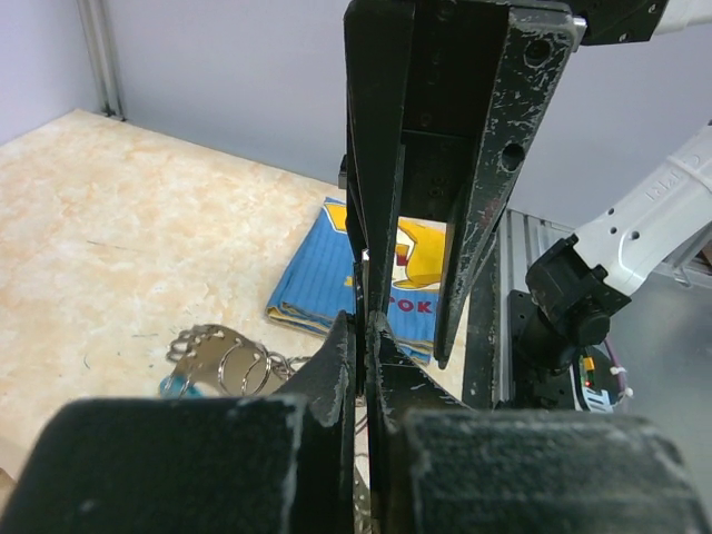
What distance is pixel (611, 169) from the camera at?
675 millimetres
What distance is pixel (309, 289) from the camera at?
496 millimetres
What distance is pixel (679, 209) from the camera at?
356 millimetres
